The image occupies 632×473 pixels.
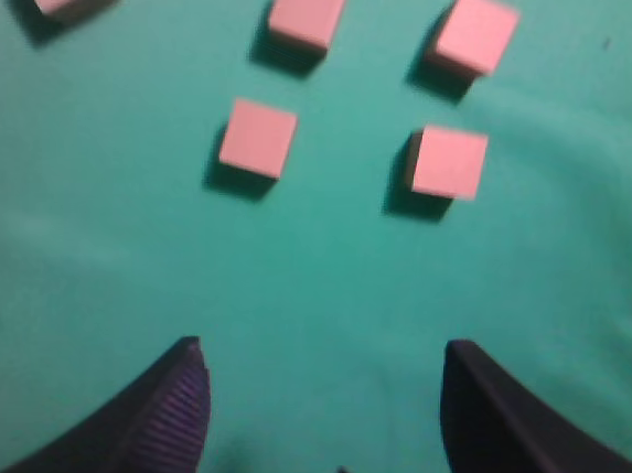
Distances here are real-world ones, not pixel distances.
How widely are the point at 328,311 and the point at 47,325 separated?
15.2cm

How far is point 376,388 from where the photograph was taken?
308 mm

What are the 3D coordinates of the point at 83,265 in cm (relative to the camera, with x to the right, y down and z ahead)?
(-12.5, 1.5, 29.7)

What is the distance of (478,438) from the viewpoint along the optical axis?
3.80 inches

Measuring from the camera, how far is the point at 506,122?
301 mm

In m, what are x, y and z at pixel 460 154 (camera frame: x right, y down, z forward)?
(0.075, -0.042, 0.278)

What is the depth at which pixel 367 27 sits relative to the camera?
29.0 centimetres

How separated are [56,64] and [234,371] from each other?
189 mm

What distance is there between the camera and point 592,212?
306mm

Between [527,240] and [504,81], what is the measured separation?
0.091m

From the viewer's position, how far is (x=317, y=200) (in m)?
0.297

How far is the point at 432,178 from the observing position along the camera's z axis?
0.279 metres

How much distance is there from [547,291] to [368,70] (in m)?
0.161

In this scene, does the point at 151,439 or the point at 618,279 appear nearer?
the point at 151,439

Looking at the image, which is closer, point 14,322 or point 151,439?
point 151,439

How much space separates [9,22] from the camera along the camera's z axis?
28.1cm
